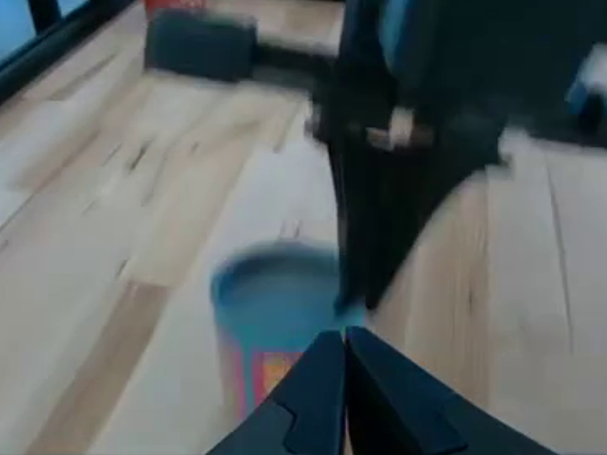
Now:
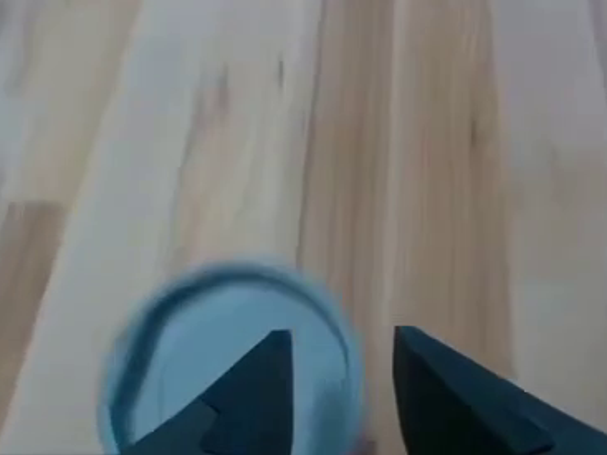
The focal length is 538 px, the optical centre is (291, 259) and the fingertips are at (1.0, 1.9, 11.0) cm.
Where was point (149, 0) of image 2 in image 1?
[251, 168]
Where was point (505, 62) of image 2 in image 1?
[496, 258]
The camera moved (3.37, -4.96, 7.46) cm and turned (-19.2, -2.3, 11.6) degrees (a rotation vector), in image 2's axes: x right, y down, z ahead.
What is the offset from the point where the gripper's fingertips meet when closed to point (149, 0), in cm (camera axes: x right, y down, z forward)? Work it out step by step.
In image 1: (251, 168)
Lens distortion: small
Corrected for the turn = (251, 168) rotated by (19.2, 2.3, -11.6) degrees = (230, -25)
Shift in x = 230 − 149 = 81 px
Pixels from centre = 230 − 291 = -61 px
Depth = (focal length × move right − pixels from centre × move ahead) / shift = (538 × 3.37 − (-61) × 7.46) / 81 = (1813.06 − (-455.06)) / 81 = 2268.12 / 81 = 28.0 cm
Right of the camera = (x − centre x) × depth / focal length = (149 − 291) × 28.0 / 538 = -7.4 cm
Down from the camera = (y − centre y) × depth / focal length = (0 − 259) × 28.0 / 538 = -13.5 cm
From the fingertips = (right, down, depth) − fingertips = (-7.4, -13.5, 28.0) − (1.0, 1.9, 11.0) = (-8.4, -15.4, 17.0) cm
Between the fingers? no
